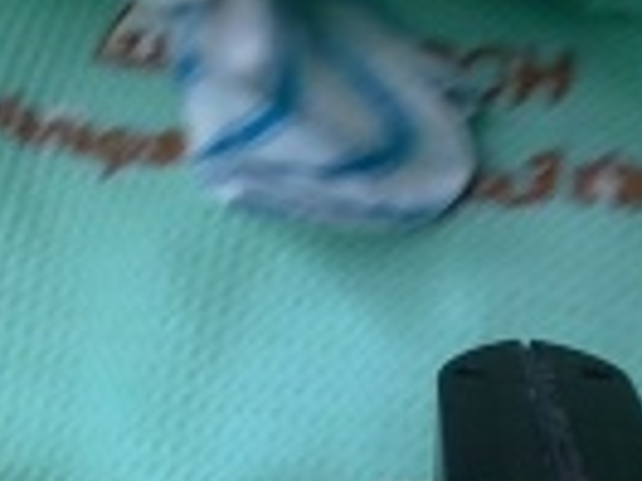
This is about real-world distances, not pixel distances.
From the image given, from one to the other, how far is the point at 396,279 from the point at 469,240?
0.011 meters

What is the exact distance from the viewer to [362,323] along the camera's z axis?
13.3cm

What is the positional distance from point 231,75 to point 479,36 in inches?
1.72

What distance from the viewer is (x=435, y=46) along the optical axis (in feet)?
0.481

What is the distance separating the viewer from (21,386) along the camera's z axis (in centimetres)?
13.8

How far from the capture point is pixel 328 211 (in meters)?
0.135

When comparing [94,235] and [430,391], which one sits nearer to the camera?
[430,391]

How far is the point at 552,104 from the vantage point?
0.142 meters

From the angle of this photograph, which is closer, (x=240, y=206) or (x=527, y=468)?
(x=527, y=468)

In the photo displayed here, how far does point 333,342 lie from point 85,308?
3.4 centimetres

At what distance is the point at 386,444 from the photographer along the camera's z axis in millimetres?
125

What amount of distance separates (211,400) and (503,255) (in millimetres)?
41

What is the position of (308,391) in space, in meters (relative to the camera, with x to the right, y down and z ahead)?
(-0.001, 0.019, 0.130)

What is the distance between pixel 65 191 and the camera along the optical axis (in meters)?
0.151

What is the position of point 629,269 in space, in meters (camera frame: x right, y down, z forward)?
(0.039, 0.004, 0.130)

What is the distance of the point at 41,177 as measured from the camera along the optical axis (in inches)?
6.03

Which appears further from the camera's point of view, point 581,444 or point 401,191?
point 401,191

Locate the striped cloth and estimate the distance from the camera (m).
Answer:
(318, 133), 0.129 m
